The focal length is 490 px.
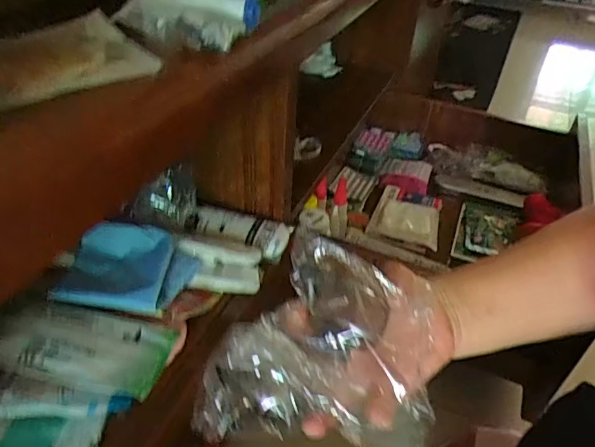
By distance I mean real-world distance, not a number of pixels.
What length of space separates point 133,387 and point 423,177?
0.66m

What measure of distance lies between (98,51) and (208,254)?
0.22 meters

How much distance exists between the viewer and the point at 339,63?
0.95 meters

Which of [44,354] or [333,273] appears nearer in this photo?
[333,273]

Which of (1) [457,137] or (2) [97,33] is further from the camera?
(1) [457,137]

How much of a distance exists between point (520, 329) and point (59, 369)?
12.60 inches

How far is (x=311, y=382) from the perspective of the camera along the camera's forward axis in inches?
8.48

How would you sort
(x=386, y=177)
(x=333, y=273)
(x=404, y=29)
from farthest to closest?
(x=404, y=29)
(x=386, y=177)
(x=333, y=273)

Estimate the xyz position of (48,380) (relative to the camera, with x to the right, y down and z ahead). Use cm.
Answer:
(-17.1, 10.8, 33.3)

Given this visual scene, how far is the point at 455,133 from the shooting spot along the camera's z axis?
2.965 feet

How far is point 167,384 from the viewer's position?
0.39 metres

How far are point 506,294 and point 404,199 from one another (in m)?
0.48

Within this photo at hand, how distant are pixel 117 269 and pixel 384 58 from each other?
2.632ft

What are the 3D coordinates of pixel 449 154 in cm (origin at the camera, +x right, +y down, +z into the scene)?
(28.3, -12.8, 90.2)

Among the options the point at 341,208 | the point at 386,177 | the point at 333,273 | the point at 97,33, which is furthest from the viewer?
the point at 386,177

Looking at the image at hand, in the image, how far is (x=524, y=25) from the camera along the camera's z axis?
2.28m

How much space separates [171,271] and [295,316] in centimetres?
21.9

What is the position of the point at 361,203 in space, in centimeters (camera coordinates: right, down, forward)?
(10.3, -3.3, 78.7)

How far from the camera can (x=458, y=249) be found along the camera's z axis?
68.6cm

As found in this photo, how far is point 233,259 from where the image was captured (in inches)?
17.93

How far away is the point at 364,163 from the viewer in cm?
86.4

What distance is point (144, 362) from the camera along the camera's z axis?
0.36 metres
